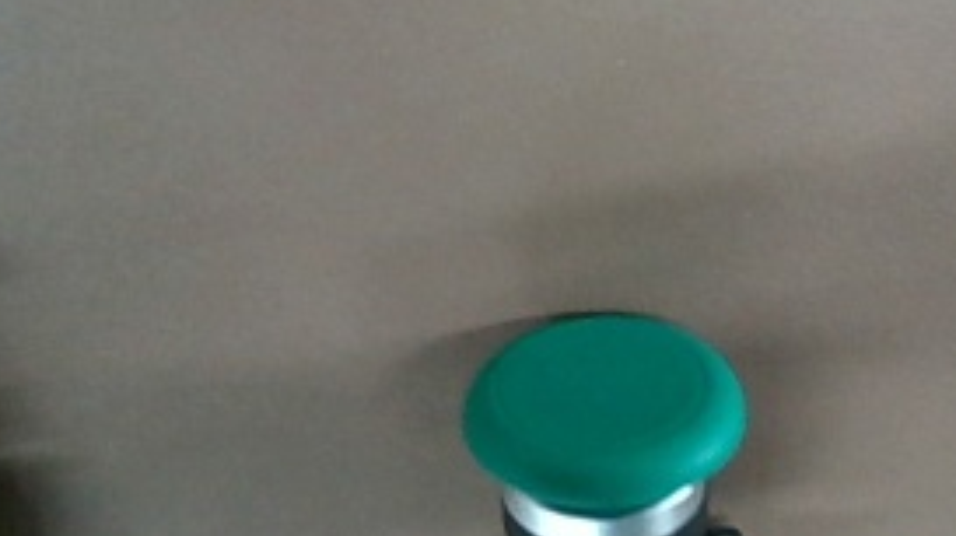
### Determine the physical width of the green button at (x=604, y=411).
A) 3.8 centimeters
B) 7.0 centimeters
A

